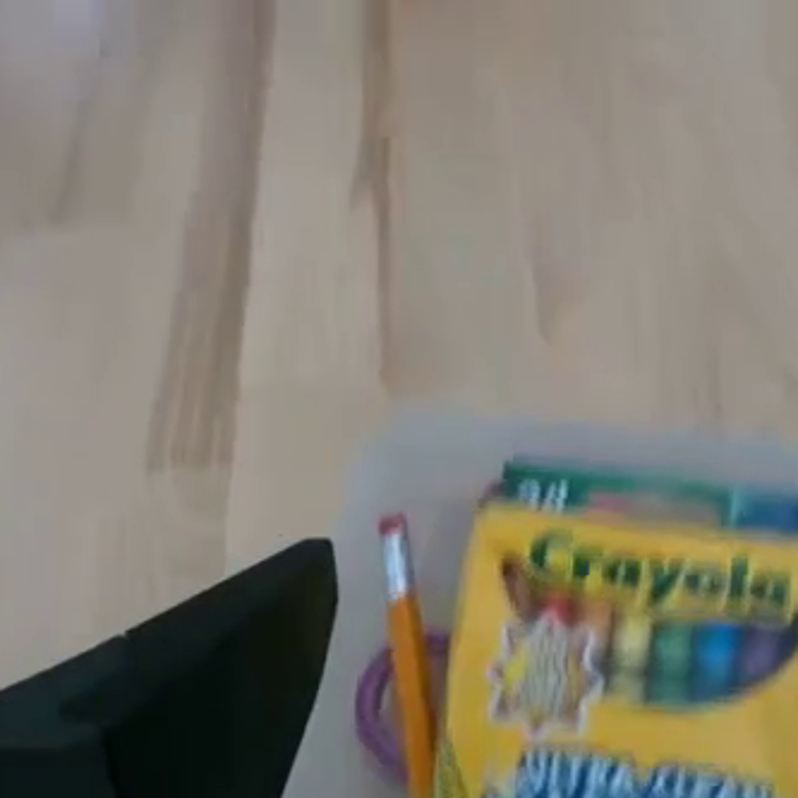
Measured from the fingertips, the yellow crayon box at (648,696) is 0.046 m away.
The along-axis distance from the fingertips to the orange pencil at (406,660) works out to 0.046 m.
In the left-right direction, the orange pencil at (406,660) is displaced from the claw by 0.035 m left.
In the end effector frame, the vertical misalignment between the approach axis and the orange pencil at (406,660) is 0.050 m down.
